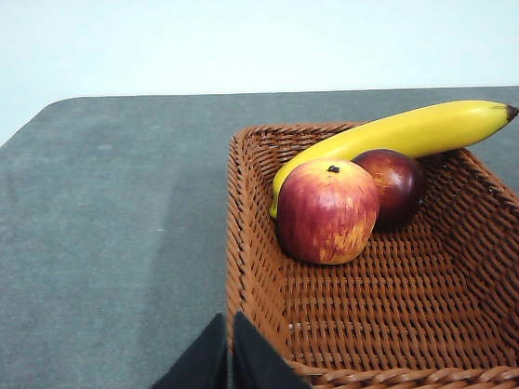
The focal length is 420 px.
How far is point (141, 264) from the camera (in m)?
0.335
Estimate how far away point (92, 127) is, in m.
0.596
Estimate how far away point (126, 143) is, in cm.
54.5
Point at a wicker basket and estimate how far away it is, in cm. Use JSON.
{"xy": [405, 329], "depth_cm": 26.2}
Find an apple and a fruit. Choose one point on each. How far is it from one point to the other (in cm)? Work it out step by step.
Apple: at (397, 174), depth ≈ 32.2 cm
Fruit: at (327, 216), depth ≈ 27.6 cm
Offset in the image plane ≈ 7.1 cm
Depth offset = 32.2 - 27.6 = 4.6 cm
Total distance = √(offset in the image plane² + depth offset²) = √(7.1² + 4.6²) = 8.5 cm
